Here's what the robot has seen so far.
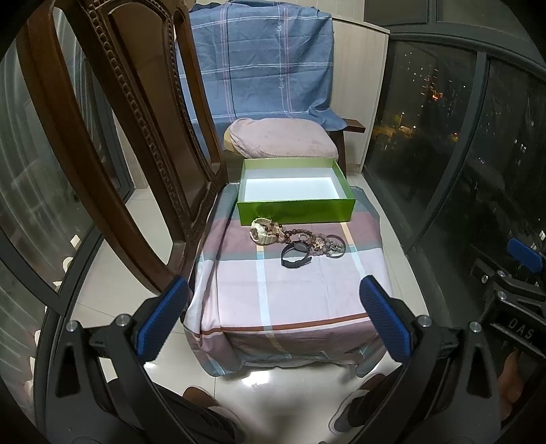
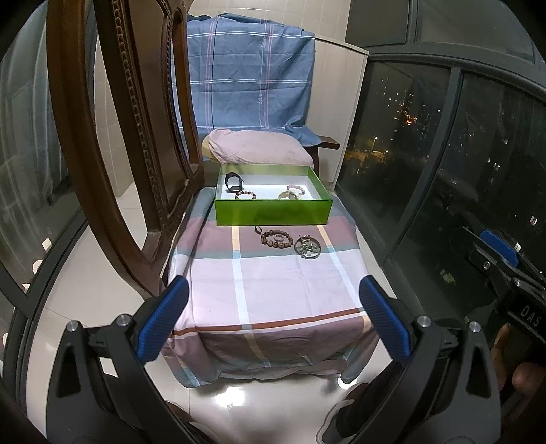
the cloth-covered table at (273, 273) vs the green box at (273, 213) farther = the green box
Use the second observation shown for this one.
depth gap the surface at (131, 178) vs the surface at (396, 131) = 37.9 cm
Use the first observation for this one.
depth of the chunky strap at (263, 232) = 44.2 cm
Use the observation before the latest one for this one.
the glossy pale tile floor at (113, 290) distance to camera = 74.7 cm
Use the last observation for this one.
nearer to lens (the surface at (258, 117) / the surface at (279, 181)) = the surface at (279, 181)
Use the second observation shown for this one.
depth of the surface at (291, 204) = 47.1 cm
